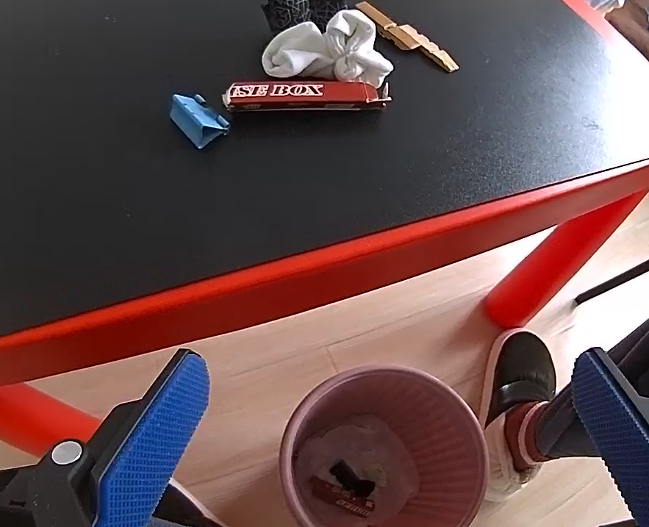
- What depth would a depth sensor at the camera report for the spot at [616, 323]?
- roughly 76.1 centimetres
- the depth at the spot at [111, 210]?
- roughly 20.1 centimetres
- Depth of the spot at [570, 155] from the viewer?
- roughly 26.5 centimetres
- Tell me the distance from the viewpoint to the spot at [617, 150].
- roughly 27.9 centimetres
